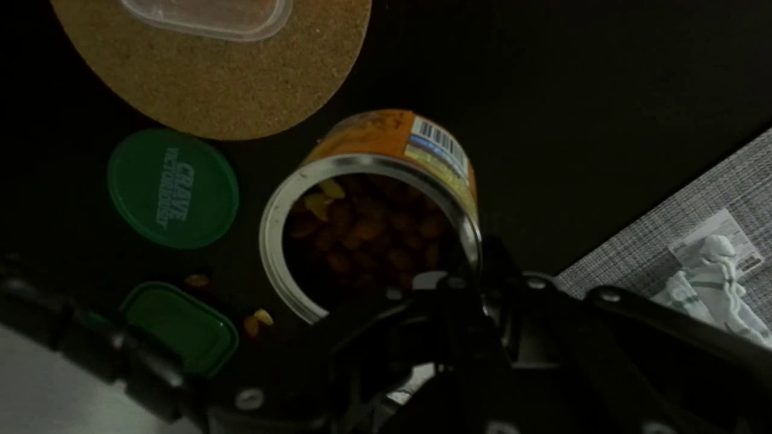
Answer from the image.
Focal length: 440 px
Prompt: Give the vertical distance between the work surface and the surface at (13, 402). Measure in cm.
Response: 4 centimeters

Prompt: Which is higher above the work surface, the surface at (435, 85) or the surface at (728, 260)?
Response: the surface at (728, 260)

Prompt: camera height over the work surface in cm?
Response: 28 centimeters

